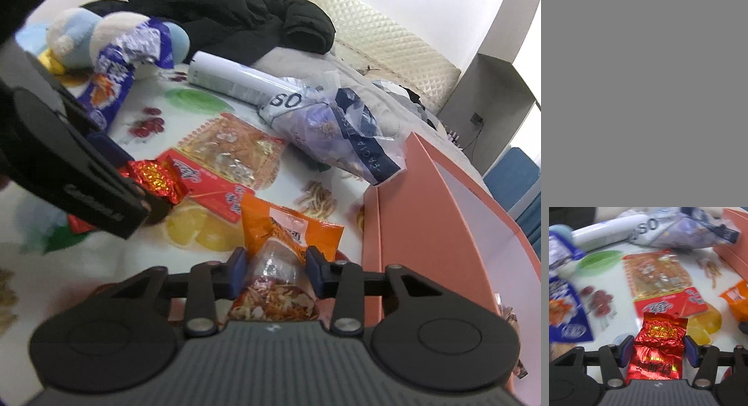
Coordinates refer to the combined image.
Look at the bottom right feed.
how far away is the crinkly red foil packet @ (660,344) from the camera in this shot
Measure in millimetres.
Estimated at 144 millimeters.

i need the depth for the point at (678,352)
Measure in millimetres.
About 140 millimeters from the camera.

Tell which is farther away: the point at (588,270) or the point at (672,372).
I'd go with the point at (588,270).

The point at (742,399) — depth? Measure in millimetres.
Around 42 millimeters.

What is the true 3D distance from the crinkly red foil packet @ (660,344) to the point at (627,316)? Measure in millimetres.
roughly 67 millimeters

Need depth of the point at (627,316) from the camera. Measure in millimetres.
Estimated at 193 millimeters.

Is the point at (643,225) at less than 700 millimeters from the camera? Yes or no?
yes

